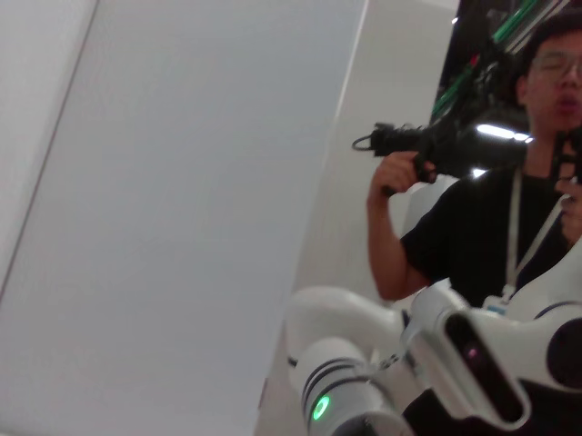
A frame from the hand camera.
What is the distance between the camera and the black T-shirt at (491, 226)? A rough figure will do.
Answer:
958 mm
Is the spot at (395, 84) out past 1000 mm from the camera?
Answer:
Yep
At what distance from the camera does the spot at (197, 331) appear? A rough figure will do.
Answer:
816 mm
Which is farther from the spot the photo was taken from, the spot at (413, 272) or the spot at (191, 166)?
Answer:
The spot at (413, 272)
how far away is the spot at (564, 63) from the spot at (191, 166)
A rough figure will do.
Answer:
594 mm
